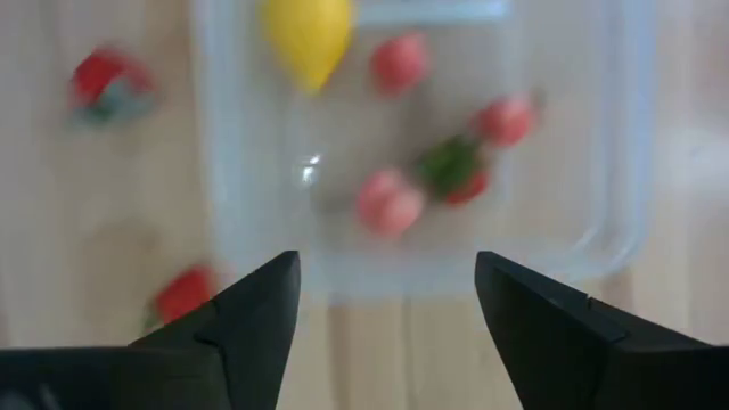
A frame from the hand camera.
Q1. How far is the red strawberry at [461, 197] from me, looking through this camera?
A. 13.1 centimeters
B. 20.6 centimeters
A1. B.

Q2. How wide is the pink berry at [399, 63], so I know how far to open the claw?
A. 3.2 centimeters
B. 1.6 centimeters
C. 6.6 centimeters
A2. A.

